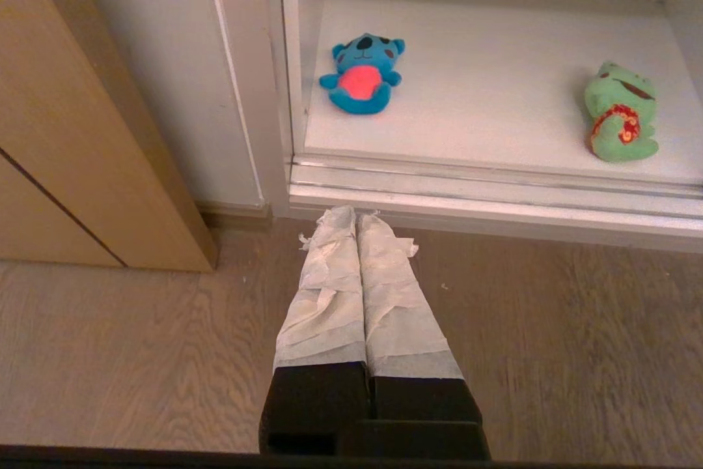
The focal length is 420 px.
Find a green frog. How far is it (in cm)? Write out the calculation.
Pixel: (619, 90)
Edges: (617, 65), (624, 161)
Size in the image = √((624 - 617)² + (161 - 65)²) = 96 px
Real size ≈ 17.2 cm
Depth = focal length × real size / size in the image = 420 × 17.2 / 96 = 75.2 cm
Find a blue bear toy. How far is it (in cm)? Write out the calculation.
Pixel: (361, 83)
Edges: (354, 113), (368, 33)
Size in the image = √((368 - 354)² + (113 - 33)²) = 81 px
Real size ≈ 15.4 cm
Depth = focal length × real size / size in the image = 420 × 15.4 / 81 = 79.9 cm
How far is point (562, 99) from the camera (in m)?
0.805
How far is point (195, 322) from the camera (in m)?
0.707
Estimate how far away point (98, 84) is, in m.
0.342
